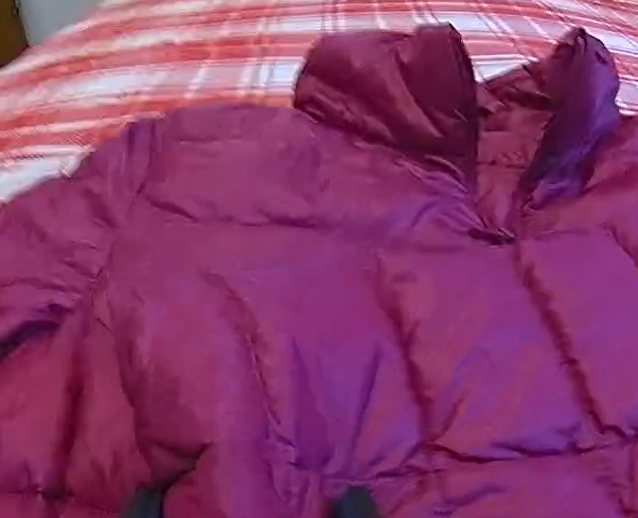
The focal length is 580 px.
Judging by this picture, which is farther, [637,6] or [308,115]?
[637,6]

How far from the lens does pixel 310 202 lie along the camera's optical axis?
9.43 inches

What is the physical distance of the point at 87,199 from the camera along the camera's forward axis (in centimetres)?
24.5

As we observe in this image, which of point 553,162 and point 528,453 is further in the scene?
point 553,162

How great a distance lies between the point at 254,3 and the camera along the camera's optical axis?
2.151ft

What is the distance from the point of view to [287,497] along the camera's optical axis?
0.124 meters

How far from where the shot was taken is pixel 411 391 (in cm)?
15.9

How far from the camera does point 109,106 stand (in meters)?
0.412

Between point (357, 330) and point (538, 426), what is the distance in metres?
0.060

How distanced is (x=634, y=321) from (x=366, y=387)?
96mm

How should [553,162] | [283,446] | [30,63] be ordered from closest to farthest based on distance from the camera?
[283,446] → [553,162] → [30,63]

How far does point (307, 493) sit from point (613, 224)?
0.550 feet

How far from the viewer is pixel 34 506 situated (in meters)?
0.130

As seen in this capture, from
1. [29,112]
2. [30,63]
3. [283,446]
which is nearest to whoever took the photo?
[283,446]

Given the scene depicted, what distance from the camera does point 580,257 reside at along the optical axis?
0.665ft

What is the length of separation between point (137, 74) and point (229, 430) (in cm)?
41.9

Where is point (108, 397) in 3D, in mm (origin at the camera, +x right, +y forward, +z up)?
(-61, 159, -39)

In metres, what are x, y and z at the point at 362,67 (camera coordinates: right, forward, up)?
(0.023, 0.285, 0.096)

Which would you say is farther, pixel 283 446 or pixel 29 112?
pixel 29 112

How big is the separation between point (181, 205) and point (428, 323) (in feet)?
0.380

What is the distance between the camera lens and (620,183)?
244 millimetres

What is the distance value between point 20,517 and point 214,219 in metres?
0.138

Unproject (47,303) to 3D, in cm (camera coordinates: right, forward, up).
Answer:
(-9.5, 19.1, -1.4)
